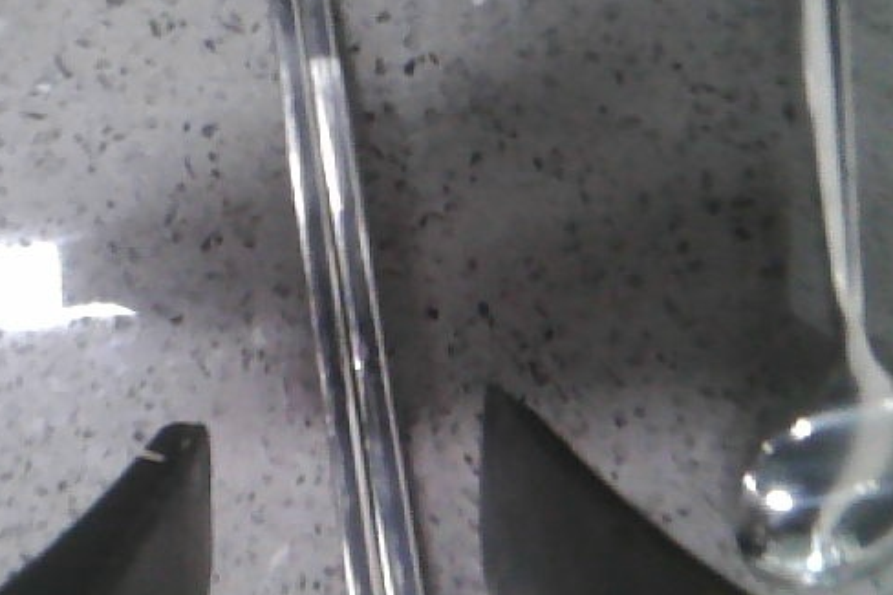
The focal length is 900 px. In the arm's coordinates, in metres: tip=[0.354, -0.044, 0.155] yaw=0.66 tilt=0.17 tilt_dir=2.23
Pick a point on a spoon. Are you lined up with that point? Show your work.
Spoon: at (835, 484)
Spot straight below the gripper: (354, 381)
Offset right in the picture ≈ 0.085 m
Offset up in the picture ≈ -0.022 m
Picture right, in the arm's axes = (cos(yaw), sin(yaw)) = (cos(0.66), sin(0.66)) = (0.790, 0.613)
Picture up, in the arm's axes = (-sin(yaw), cos(yaw)) = (-0.613, 0.790)
Move = offset right · picture right + offset up · picture up = 0.085 · (0.790, 0.613) + (-0.022) · (-0.613, 0.790) = (0.081, 0.035) m
Goal = tip + move = (0.354, -0.044) + (0.081, 0.035) = (0.435, -0.009) m
Length of the move = √(0.081² + 0.035²) = 0.088 m
Lined up (within 0.02 m)? 0.088 ≥ 0.02, so no
